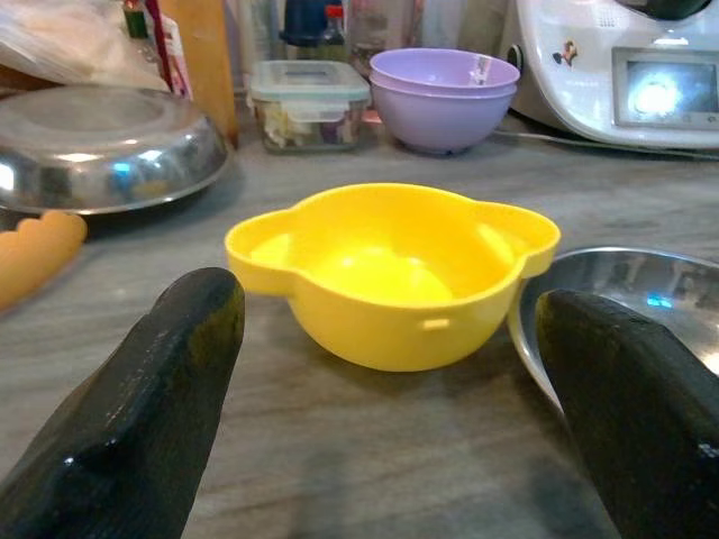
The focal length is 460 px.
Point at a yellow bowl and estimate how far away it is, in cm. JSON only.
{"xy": [400, 275], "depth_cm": 24.5}
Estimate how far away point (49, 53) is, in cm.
34.4
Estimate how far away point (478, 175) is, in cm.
40.7
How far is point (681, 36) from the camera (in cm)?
46.4
